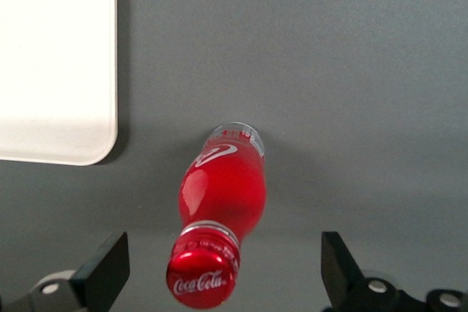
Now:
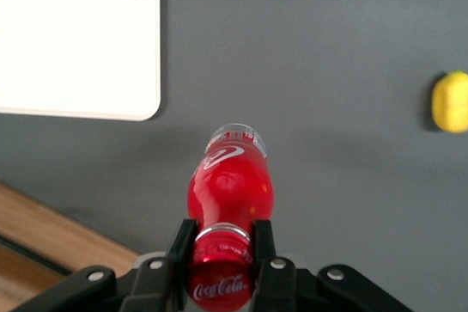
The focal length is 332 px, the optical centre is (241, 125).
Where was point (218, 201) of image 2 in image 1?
moved
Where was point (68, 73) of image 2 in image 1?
out of view
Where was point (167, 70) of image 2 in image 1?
[130, 83]
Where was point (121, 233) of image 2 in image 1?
out of view
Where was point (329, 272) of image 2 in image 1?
on the gripper
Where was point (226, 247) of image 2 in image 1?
moved
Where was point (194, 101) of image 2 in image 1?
[173, 134]
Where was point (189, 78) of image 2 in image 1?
[165, 97]
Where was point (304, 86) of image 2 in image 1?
[353, 111]
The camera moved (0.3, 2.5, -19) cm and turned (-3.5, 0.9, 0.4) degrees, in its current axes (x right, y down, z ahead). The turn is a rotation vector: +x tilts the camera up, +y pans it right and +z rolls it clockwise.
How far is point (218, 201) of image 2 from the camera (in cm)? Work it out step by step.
In image 1: it moved, so can't triangulate
Depth by eye ≈ 15.9 cm
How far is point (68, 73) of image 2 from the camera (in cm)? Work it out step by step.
In image 1: out of view, so can't triangulate
Depth by eye ≈ 48.2 cm
